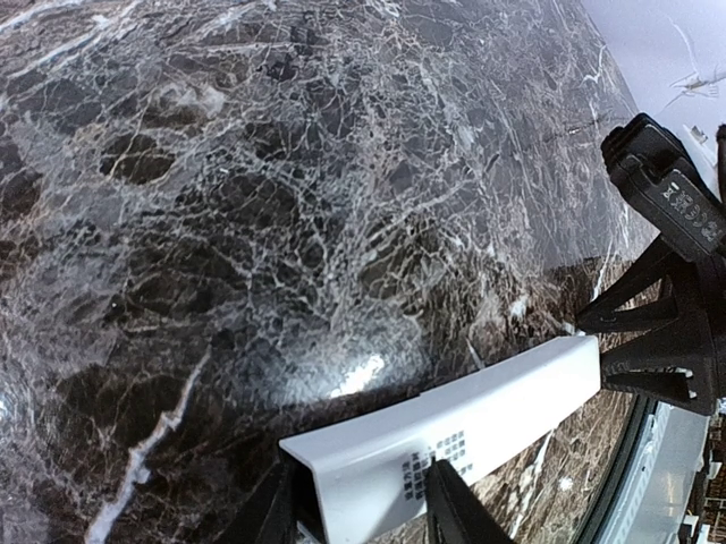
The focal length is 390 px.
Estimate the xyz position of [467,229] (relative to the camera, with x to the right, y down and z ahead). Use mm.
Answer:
(46, -18, 152)

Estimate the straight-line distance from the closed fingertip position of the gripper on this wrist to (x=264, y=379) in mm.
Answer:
38

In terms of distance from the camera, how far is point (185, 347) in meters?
0.09

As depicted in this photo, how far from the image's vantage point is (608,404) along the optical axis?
0.22 metres

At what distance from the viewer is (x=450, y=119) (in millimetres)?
157

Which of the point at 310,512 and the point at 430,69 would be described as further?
the point at 430,69

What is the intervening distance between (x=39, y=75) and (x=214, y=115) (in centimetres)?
5.6

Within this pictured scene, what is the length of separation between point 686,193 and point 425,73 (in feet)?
0.38

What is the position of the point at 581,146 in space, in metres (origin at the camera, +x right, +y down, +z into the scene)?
(0.164, -0.092, 0.237)

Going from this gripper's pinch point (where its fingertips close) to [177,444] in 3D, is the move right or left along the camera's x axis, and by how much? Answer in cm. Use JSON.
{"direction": "left", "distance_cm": 4.7}

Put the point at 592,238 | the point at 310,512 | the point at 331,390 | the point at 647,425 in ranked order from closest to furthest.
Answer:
the point at 310,512
the point at 331,390
the point at 592,238
the point at 647,425

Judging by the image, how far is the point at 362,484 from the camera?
0.08 metres

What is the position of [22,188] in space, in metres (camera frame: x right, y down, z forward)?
(-0.083, -0.021, 0.071)

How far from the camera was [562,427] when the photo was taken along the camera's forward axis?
180 mm

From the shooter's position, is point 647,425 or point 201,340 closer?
point 201,340

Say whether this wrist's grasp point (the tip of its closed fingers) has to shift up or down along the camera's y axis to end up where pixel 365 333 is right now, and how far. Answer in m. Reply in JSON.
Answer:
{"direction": "up", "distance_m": 0.035}

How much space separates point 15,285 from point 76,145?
0.04 m

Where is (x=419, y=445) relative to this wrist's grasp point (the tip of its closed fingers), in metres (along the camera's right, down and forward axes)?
(0.014, -0.010, 0.000)

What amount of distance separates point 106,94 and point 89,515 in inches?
4.39

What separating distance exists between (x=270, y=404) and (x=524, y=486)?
5.46 inches

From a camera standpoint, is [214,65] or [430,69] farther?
[430,69]

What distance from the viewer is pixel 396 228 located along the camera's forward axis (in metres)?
0.13

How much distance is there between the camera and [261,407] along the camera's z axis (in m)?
0.10

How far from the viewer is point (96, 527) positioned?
0.229 ft

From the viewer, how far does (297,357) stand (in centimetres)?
10.7

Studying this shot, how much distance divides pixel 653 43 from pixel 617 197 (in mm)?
337

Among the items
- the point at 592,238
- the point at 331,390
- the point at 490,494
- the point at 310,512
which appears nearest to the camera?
the point at 310,512
